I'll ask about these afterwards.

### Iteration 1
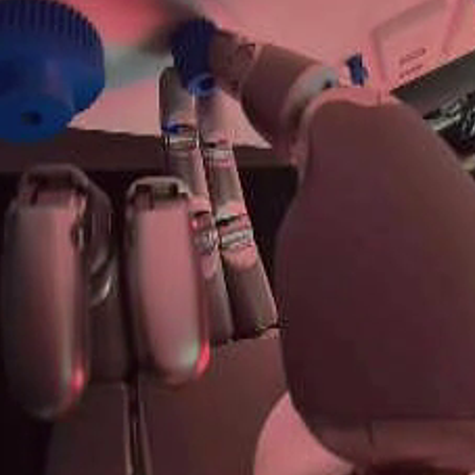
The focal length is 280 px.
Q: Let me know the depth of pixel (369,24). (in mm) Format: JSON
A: {"estimate_mm": 125}

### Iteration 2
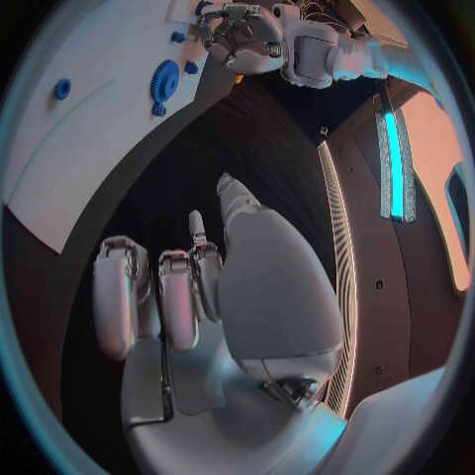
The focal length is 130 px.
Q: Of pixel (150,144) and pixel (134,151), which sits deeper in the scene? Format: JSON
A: {"estimate": "pixel (150,144)"}
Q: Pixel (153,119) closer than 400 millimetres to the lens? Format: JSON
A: {"estimate": true}
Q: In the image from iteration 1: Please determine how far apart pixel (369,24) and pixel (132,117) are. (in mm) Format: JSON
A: {"estimate_mm": 148}
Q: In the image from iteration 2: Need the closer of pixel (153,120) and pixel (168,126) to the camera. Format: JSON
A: {"estimate": "pixel (153,120)"}
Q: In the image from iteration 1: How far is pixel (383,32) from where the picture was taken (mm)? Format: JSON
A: {"estimate_mm": 135}
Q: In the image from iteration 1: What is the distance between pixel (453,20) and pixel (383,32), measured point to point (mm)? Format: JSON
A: {"estimate_mm": 62}
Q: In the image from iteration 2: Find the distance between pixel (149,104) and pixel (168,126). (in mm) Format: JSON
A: {"estimate_mm": 124}
